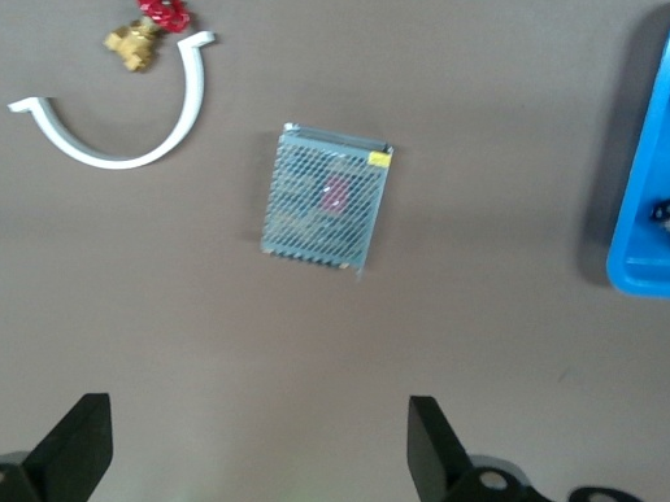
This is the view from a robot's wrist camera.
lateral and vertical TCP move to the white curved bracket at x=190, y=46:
7.8 cm left, 20.0 cm up
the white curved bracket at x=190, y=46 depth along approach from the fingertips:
29.0 cm
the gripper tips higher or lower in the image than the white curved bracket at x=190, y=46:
lower
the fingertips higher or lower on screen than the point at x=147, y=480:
higher
